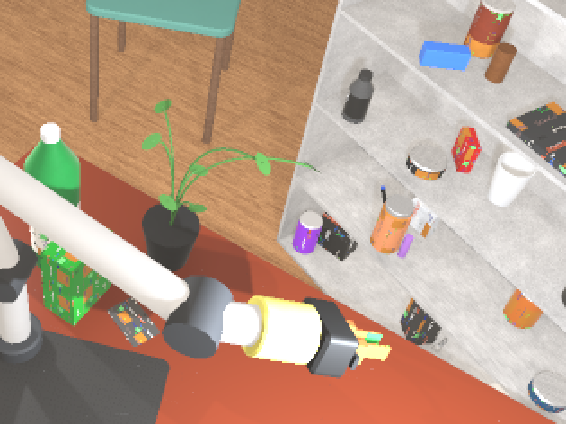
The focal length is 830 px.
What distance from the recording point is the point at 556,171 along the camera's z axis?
5.256 feet

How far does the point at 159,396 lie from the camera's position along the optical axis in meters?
1.307

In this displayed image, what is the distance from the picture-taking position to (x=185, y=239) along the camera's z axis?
1403 mm

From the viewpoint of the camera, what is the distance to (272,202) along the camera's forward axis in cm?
255.8

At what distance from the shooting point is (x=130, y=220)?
60.06 inches

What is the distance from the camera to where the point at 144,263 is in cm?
95.5

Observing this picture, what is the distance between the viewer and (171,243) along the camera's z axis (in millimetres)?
1392

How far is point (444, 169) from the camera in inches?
75.51

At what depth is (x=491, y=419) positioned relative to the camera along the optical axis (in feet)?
4.583

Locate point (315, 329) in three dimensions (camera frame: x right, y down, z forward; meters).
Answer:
(0.034, 0.137, 0.998)
